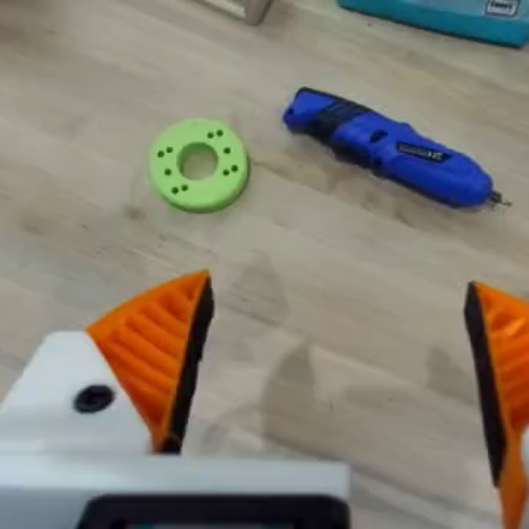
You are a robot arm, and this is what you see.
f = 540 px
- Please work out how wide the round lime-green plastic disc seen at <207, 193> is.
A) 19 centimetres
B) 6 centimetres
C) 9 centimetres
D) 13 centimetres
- C
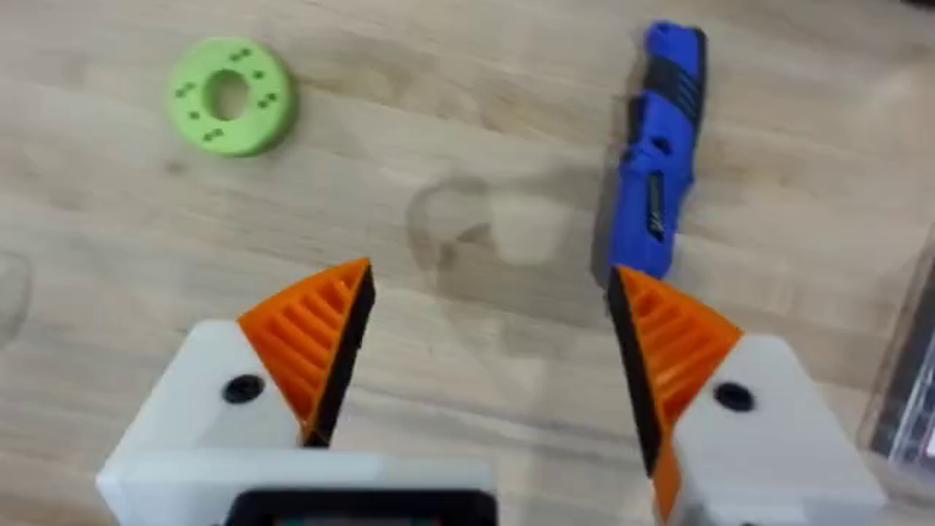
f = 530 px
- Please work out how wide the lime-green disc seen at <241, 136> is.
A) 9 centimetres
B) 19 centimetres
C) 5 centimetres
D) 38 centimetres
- A
